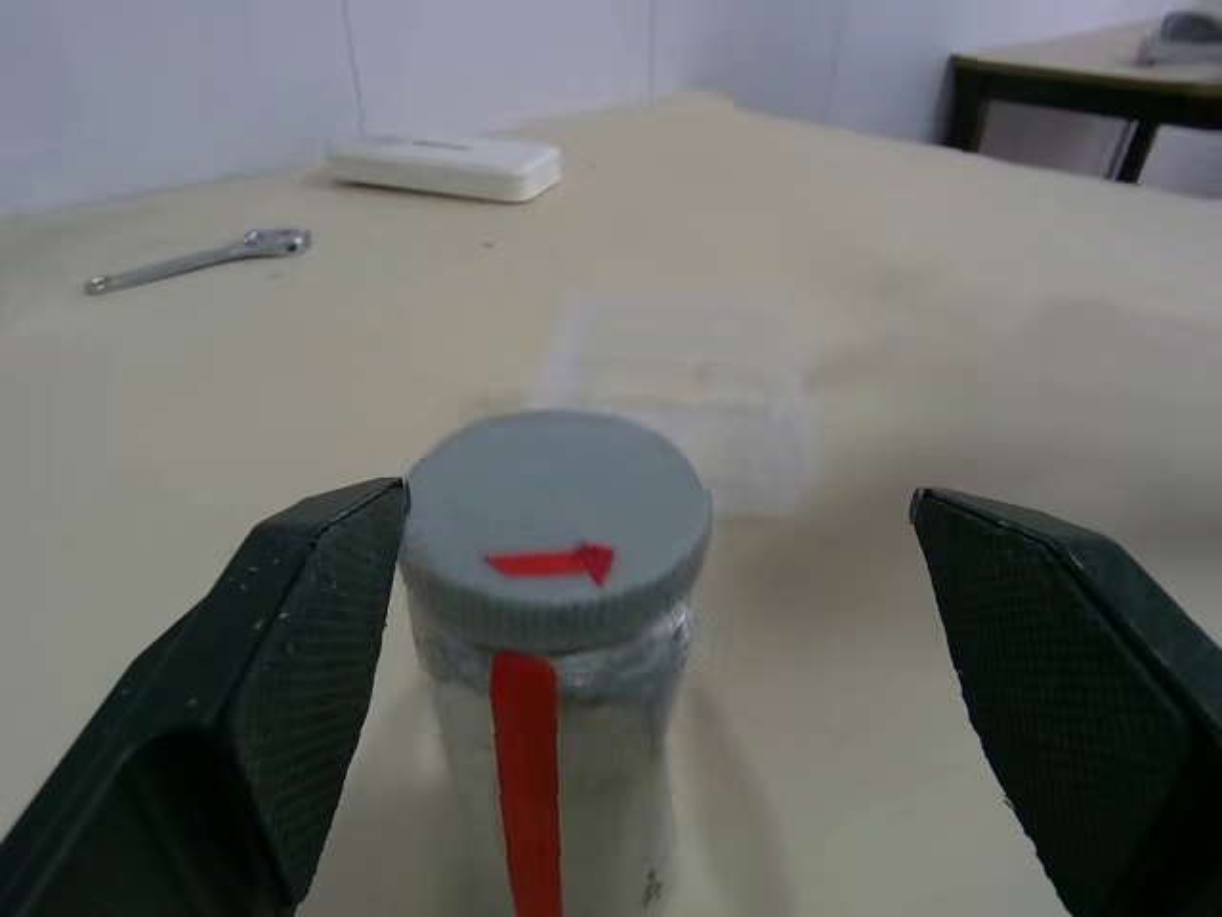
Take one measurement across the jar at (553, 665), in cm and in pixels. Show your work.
Actual size ≈ 3.7 cm
Endpoints: (417, 652), (680, 677)
Apparent size = √((680 - 417)² + (677 - 652)²) = 264 px
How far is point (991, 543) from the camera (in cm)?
8.4
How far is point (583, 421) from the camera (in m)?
0.118
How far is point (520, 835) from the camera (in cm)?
10.3
